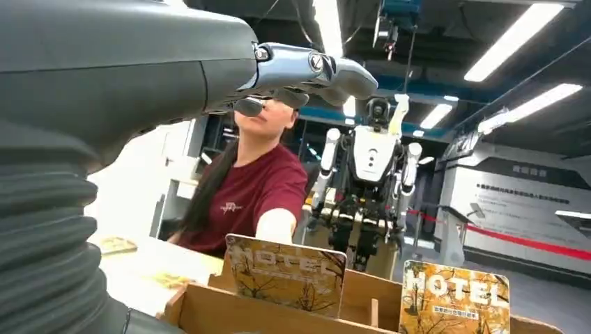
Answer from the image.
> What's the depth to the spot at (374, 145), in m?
About 1.993 meters.
